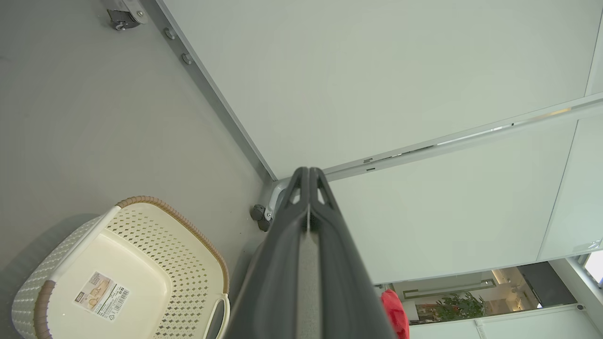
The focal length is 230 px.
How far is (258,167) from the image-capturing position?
40.30 inches

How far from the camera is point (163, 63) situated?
2.259 feet

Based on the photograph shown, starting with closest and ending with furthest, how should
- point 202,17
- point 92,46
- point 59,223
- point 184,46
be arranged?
1. point 59,223
2. point 92,46
3. point 202,17
4. point 184,46

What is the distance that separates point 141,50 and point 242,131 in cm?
39.3

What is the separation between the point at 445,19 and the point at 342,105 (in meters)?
0.36

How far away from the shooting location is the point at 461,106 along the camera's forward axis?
2.461ft

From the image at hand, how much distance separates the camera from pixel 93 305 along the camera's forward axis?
1.250ft

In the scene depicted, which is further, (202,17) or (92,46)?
(202,17)

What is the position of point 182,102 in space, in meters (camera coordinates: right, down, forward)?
(-0.377, -0.184, 0.723)

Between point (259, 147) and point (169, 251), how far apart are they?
20.37 inches

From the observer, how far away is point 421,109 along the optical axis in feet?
2.54

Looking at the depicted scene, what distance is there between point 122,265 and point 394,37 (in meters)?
0.86

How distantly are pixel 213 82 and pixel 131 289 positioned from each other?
0.63 m

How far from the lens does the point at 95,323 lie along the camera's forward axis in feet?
1.23

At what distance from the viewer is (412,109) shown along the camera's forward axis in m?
0.78

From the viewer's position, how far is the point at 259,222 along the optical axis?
0.91 metres

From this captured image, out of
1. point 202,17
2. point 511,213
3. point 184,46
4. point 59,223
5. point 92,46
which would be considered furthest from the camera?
point 511,213

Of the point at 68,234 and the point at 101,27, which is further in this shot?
the point at 101,27

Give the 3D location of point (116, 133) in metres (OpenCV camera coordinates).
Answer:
(-0.418, -0.061, 0.507)

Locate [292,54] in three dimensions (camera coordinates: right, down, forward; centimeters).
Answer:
(-2.7, -32.5, 70.5)

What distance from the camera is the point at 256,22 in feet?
2.17

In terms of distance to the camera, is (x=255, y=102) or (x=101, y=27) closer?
(x=101, y=27)

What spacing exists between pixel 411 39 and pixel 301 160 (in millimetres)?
549
